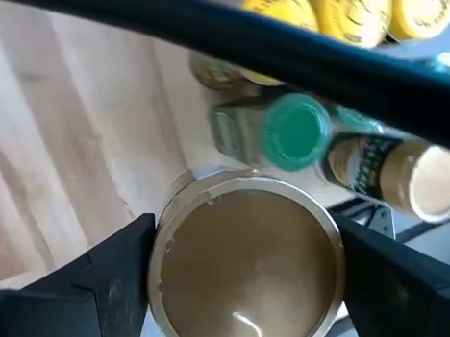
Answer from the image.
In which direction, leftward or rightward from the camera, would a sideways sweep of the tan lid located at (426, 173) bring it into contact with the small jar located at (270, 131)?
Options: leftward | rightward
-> leftward
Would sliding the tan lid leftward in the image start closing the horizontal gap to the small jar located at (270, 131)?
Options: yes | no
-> yes
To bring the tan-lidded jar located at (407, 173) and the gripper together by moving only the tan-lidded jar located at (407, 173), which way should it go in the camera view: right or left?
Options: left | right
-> left
